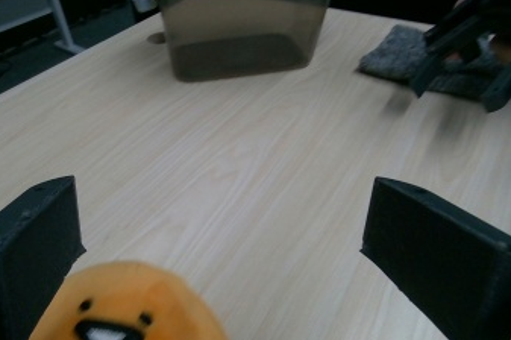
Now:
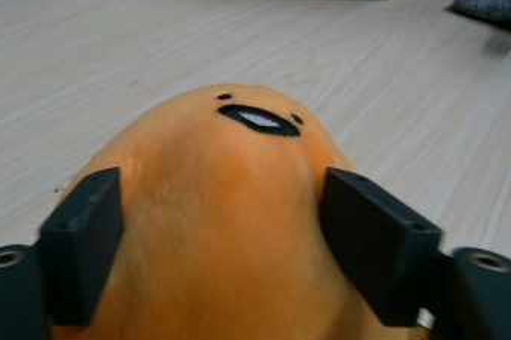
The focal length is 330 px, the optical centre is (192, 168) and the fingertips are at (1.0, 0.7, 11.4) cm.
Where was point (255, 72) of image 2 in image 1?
[180, 172]
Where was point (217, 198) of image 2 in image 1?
out of view
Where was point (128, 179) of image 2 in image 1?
out of view
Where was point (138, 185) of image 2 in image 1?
out of view
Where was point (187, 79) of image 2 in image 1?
[118, 192]
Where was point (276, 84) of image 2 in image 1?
[198, 183]
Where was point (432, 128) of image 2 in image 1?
[337, 209]
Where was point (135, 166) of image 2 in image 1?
out of view
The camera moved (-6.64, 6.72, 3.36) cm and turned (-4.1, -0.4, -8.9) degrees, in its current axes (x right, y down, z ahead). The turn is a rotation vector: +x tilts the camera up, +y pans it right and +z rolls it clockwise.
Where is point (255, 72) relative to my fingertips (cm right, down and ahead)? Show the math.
Match in image 1: (180, 172)
Lens distortion: small
With the camera's turn undone = (180, 172) rotated by (4.1, 0.4, 8.9) degrees = (184, 147)
Shift in y = 147 - 72 = 75 px
Pixels from centre = 147 - 168 = -21 px
Depth = (focal length * move down - pixels from centre * move ahead) / shift = (330 * 6.72 - (-21) * 3.36) / 75 = (2217.6 - (-70.56)) / 75 = 2288.16 / 75 = 30.5 cm
Right of the camera = (x - centre x) * depth / focal length = (255 - 192) * 30.5 / 330 = 5.8 cm
Down from the camera = (y - centre y) * depth / focal length = (72 - 168) * 30.5 / 330 = -8.9 cm
Offset = (right, down, depth) - fingertips = (5.8, -8.9, 30.5) - (1.0, 0.7, 11.4) = (4.8, -9.6, 19.1) cm
Would closing now pinch that exact spot? no
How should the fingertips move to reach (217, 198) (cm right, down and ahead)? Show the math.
Match in image 1: out of view, so can't triangulate
Estimated depth ≈ 9.3 cm
Right of the camera = (x - centre x) * depth / focal length = (217 - 192) * 9.3 / 330 = 0.7 cm
Down from the camera = (y - centre y) * depth / focal length = (198 - 168) * 9.3 / 330 = 0.8 cm
Offset = (right, down, depth) - fingertips = (0.7, 0.8, 9.3) - (1.0, 0.7, 11.4) = (-0.3, 0.1, -2.1) cm
Would closing now pinch that exact spot? yes
